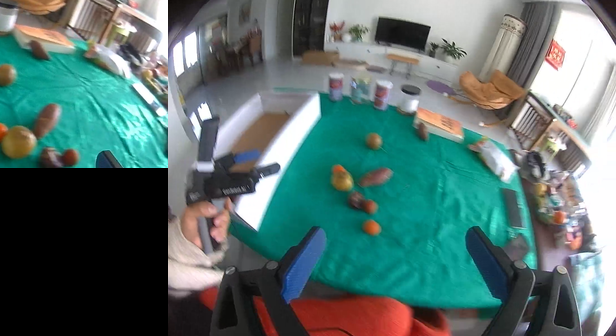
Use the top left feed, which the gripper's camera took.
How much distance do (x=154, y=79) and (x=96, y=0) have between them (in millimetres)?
1734

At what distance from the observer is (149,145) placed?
0.503 m

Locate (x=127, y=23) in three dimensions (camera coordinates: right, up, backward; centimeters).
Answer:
(56.7, 72.6, -230.6)

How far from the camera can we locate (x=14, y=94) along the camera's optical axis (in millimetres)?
398

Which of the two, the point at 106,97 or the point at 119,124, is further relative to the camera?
the point at 106,97

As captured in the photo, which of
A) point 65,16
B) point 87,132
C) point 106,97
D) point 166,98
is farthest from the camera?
point 65,16

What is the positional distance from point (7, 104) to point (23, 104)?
3.5 cm

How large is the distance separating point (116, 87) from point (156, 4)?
10.481 feet

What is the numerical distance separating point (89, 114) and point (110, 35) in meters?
1.905

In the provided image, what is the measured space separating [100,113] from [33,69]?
21.4 centimetres

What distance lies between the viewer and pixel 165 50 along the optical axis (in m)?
3.274

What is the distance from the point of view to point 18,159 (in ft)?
0.926

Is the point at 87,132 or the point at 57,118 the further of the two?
the point at 87,132

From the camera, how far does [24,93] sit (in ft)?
1.375

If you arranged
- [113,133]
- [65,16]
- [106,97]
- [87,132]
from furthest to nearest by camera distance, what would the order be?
[65,16] → [106,97] → [113,133] → [87,132]

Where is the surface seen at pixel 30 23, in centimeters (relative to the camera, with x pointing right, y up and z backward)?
(-62.8, 77.3, -232.1)

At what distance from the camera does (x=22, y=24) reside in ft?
7.144

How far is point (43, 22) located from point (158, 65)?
176.3cm

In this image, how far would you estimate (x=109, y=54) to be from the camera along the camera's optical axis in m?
0.768

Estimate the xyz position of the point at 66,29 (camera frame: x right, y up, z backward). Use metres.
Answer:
(-0.217, 0.748, -2.655)

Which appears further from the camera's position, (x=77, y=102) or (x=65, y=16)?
(x=65, y=16)

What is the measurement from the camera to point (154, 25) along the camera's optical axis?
266.8cm

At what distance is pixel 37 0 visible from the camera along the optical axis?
2.065 metres
